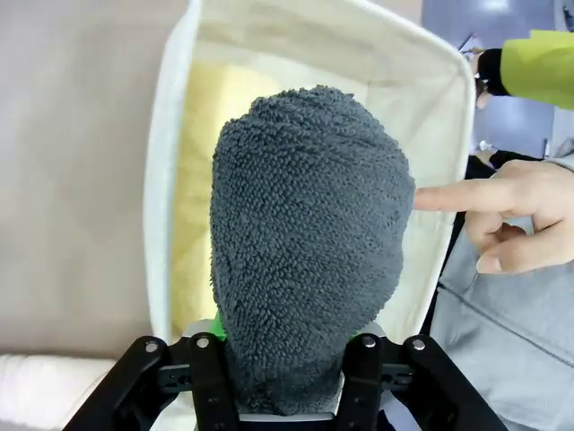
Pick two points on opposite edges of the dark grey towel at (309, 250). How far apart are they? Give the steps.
Physical span ≈ 6.3 cm
Opposite edges: (211, 245), (402, 256)
Apparent span = sqrt((402 - 211)^2 + (256 - 245)^2) = 191 px
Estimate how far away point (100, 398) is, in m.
0.073
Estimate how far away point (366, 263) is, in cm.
9.6
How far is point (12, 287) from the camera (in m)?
0.238
